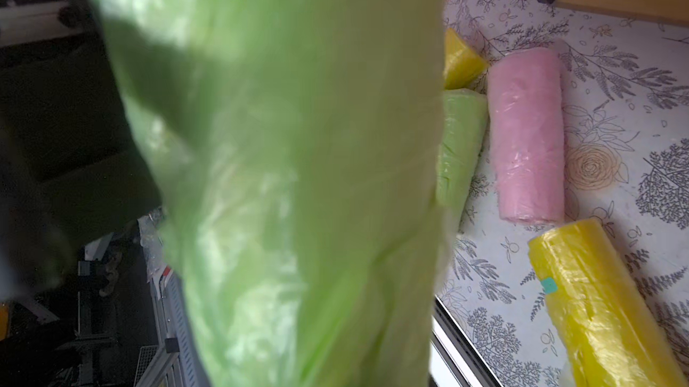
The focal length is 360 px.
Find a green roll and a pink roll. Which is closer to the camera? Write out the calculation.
Green roll: pixel (465, 106), depth ≈ 35.0 cm
Pink roll: pixel (526, 115), depth ≈ 30.6 cm
Depths: 30.6 < 35.0
Answer: pink roll
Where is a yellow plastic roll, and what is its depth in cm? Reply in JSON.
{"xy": [632, 386], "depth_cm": 22.9}
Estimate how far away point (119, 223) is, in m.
0.10
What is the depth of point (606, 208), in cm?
29.4
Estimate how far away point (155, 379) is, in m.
0.74
